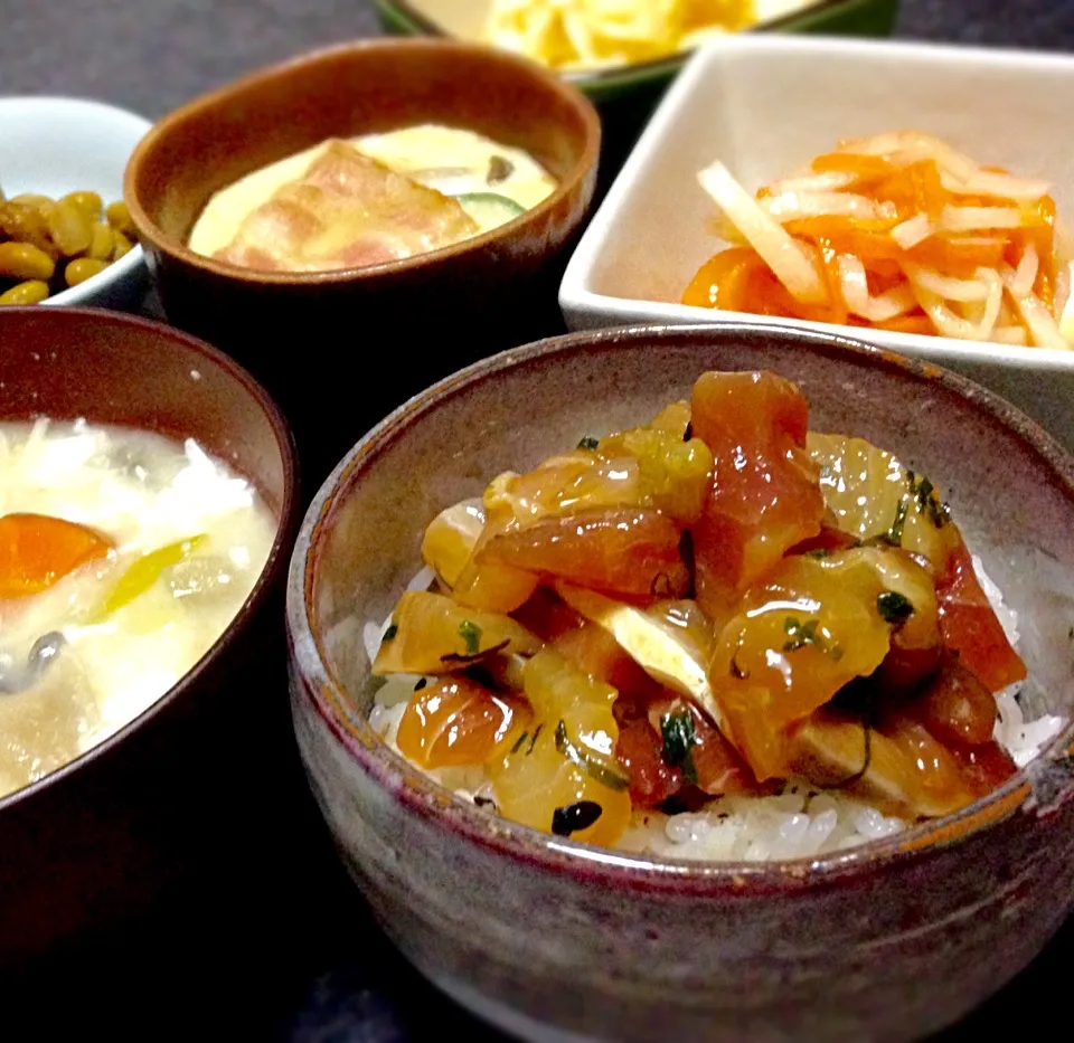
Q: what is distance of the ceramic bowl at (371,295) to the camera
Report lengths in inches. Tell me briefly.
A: The z-distance from the camera to the ceramic bowl at (371,295) is 12.6 inches.
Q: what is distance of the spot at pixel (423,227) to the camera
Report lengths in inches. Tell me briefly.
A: The z-distance from the camera to the spot at pixel (423,227) is 14.0 inches.
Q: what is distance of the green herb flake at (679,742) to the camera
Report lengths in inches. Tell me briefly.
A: The z-distance from the camera to the green herb flake at (679,742) is 9.9 inches.
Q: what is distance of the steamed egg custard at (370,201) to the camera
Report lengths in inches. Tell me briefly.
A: The z-distance from the camera to the steamed egg custard at (370,201) is 14.3 inches.
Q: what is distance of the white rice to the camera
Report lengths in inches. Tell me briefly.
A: The z-distance from the camera to the white rice is 9.9 inches.
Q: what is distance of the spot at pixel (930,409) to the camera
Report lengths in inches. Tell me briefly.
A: The z-distance from the camera to the spot at pixel (930,409) is 11.2 inches.
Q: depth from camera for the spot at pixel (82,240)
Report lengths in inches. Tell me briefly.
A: The spot at pixel (82,240) sits 14.6 inches from the camera.
